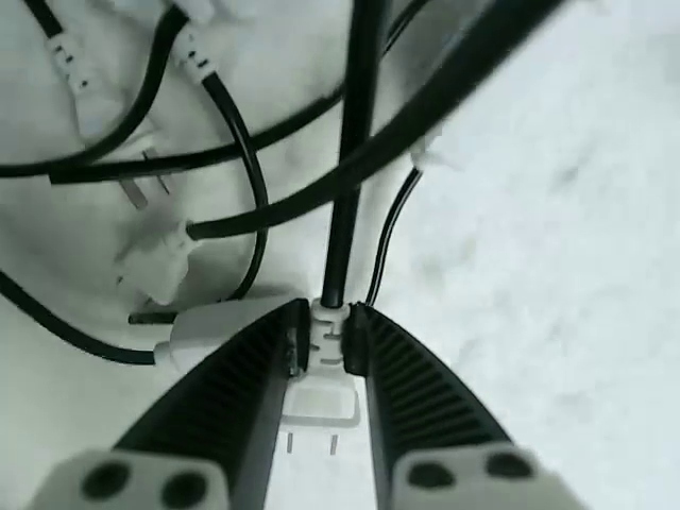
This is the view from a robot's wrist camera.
> Determine whether the spot at (646, 407) is positioned farther from the camera than the spot at (334, 46). Write 1 for yes and 0 for no.
1
> Give me the range from the camera to the spot at (224, 366). I need it in centimeters.
11
> Between the spot at (204, 135) and the spot at (96, 464), which is nearer the lens?
spot at (96, 464)
